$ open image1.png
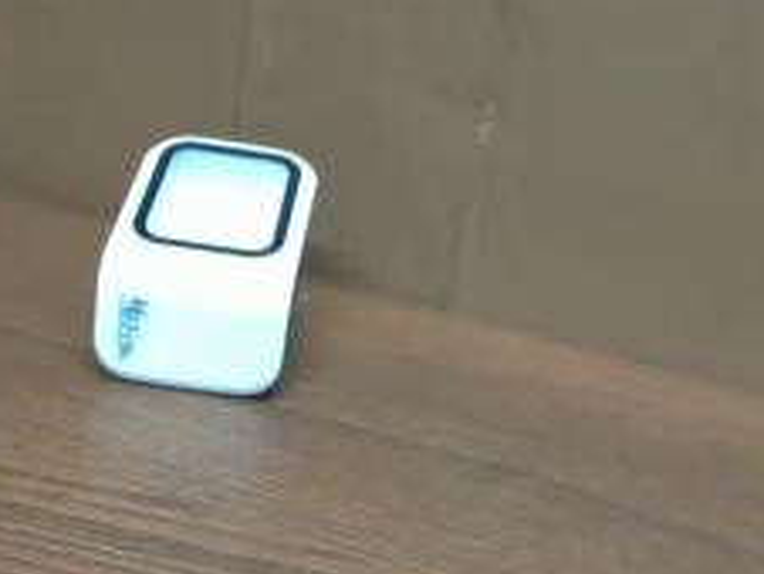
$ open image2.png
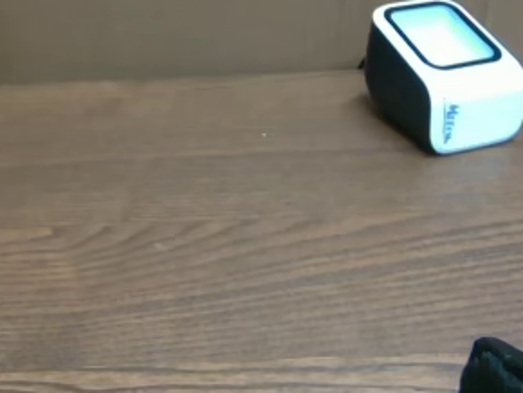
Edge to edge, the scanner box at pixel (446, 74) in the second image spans 149mm.
